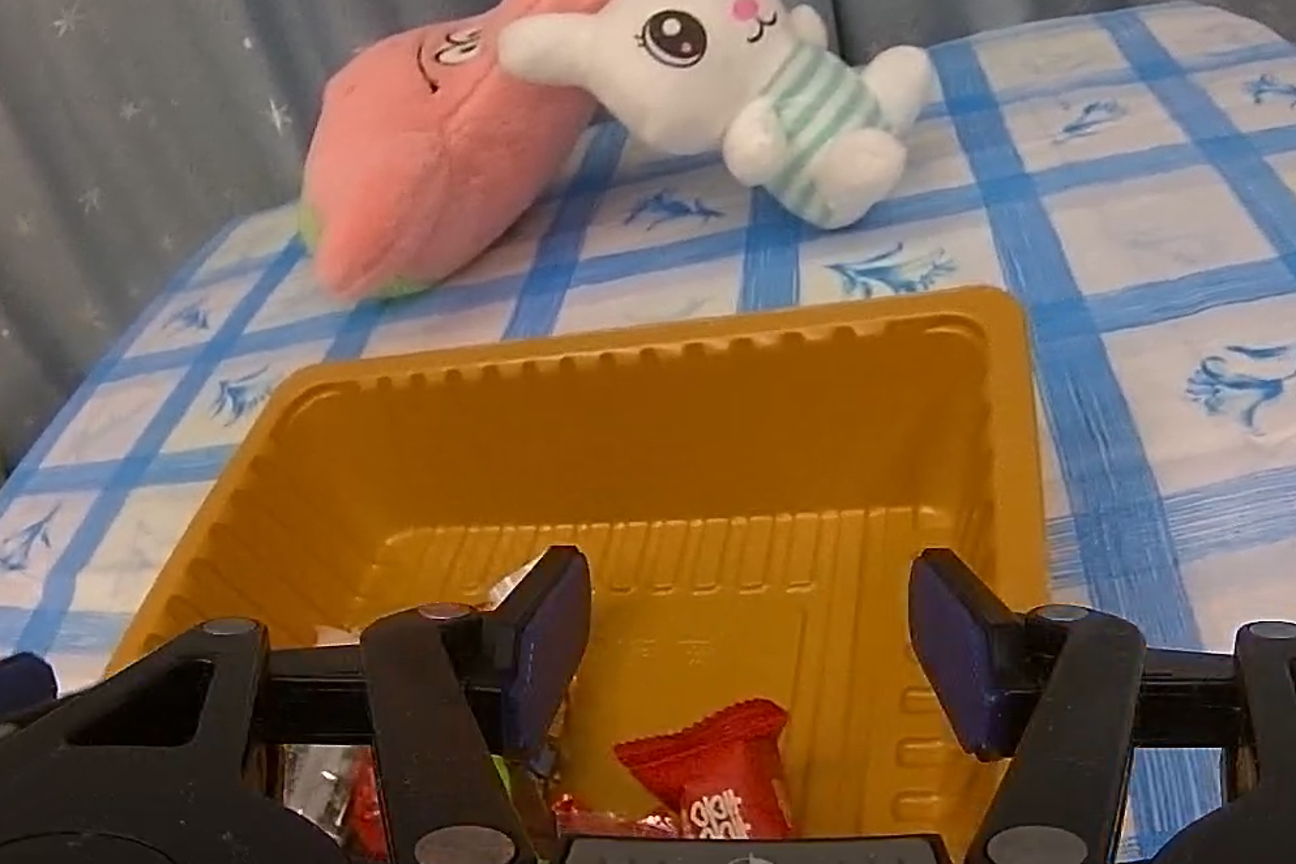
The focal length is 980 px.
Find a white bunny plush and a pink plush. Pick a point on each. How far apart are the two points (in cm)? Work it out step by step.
White bunny plush: at (727, 86), depth ≈ 41.9 cm
Pink plush: at (440, 165), depth ≈ 45.8 cm
Offset in the image plane ≈ 14.4 cm
Depth offset = 45.8 - 41.9 = 3.9 cm
Total distance = sqrt(offset in the image plane^2 + depth offset^2) = sqrt(14.4^2 + 3.9^2) = 14.9 cm
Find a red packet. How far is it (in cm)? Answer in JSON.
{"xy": [721, 771], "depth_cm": 21.7}
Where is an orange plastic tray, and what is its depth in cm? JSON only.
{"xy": [649, 426], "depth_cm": 31.2}
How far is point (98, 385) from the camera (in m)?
0.547
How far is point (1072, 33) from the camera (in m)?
0.596
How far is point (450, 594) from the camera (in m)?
0.327
